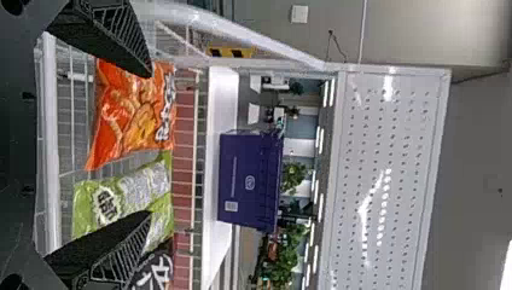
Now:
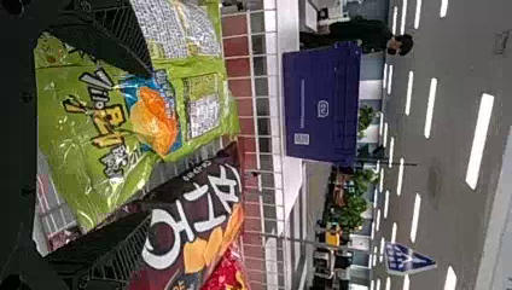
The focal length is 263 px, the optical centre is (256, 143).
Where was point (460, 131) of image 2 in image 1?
hidden
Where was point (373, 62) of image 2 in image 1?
[307, 125]
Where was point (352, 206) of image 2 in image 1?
[283, 259]
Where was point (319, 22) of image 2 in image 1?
[262, 85]
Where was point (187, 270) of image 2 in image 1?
out of view
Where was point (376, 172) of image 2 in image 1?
[307, 226]
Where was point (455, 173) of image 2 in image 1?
hidden
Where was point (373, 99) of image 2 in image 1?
[307, 157]
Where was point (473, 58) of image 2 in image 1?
hidden
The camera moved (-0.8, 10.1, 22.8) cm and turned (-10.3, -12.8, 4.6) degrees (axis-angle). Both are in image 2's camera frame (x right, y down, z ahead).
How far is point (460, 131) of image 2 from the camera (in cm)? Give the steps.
Same point in image 1: hidden, so can't triangulate
Depth ≈ 422.5 cm
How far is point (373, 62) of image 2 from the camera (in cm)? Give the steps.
Same point in image 1: (307, 125)
Lens distortion: small
With the camera's turn undone = (307, 125) rotated by (10.3, 12.8, -4.6) degrees = (371, 66)
Parallax in y = 66 − 62 = 4 px, too small to triangulate
Depth ≈ 1047.6 cm
